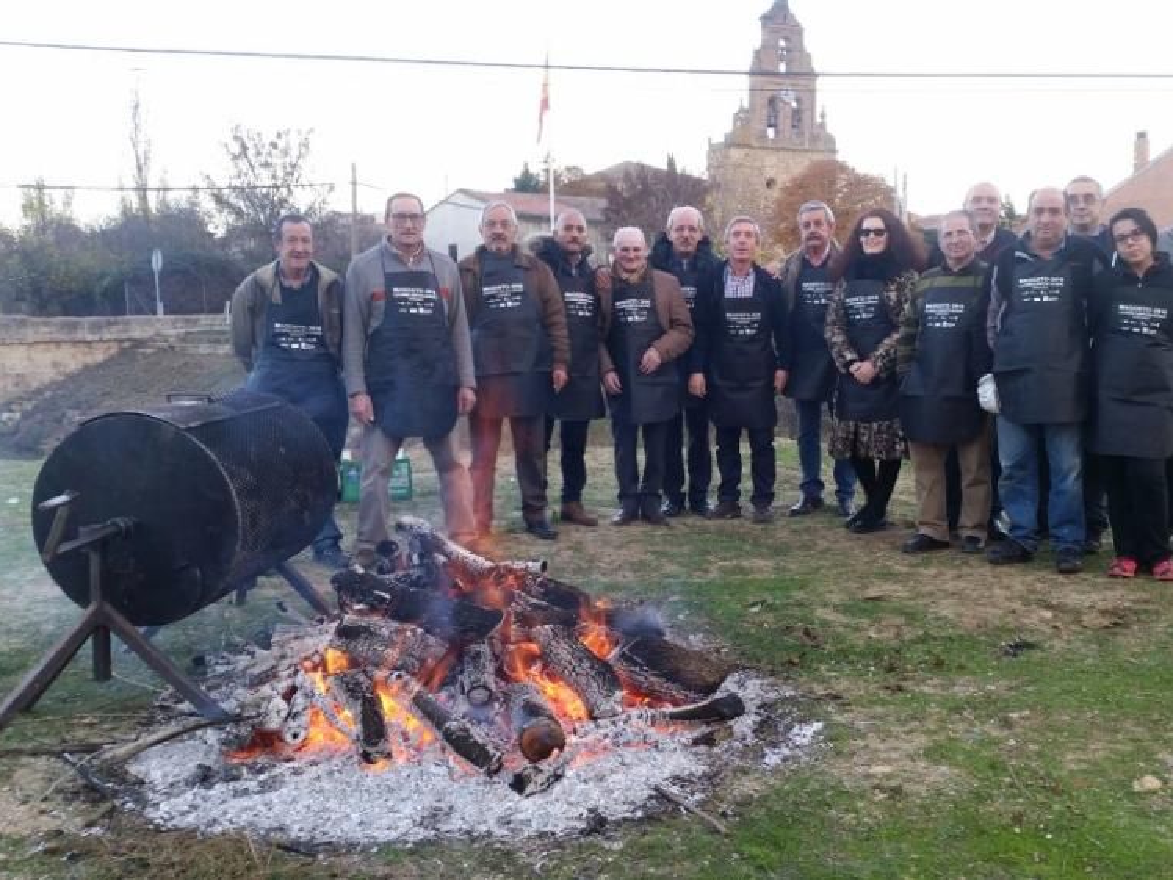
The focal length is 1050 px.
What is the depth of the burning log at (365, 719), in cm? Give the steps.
Edges: (351, 670), (381, 759)
Actual span ≈ 33.7 cm
Span in the image = sqrt((381 - 351)^2 + (759 - 670)^2) = 94 px
Depth = focal length * actual span / span in the image = 1050 * 33.7 / 94 = 376.4 cm
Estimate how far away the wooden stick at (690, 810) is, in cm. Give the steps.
Edges: (652, 785), (728, 834)
Actual span ≈ 28.0 cm
Span in the image = sqrt((728 - 652)^2 + (834 - 785)^2) = 90 px
Depth = focal length * actual span / span in the image = 1050 * 28.0 / 90 = 326.7 cm
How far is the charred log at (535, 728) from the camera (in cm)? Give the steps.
Edges: (514, 685), (550, 758)
Actual span ≈ 27.5 cm
Span in the image = sqrt((550 - 514)^2 + (758 - 685)^2) = 81 px
Depth = focal length * actual span / span in the image = 1050 * 27.5 / 81 = 356.5 cm
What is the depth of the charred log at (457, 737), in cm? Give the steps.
Edges: (412, 693), (498, 773)
Actual span ≈ 39.6 cm
Span in the image = sqrt((498 - 412)^2 + (773 - 693)^2) = 117 px
Depth = focal length * actual span / span in the image = 1050 * 39.6 / 117 = 355.4 cm
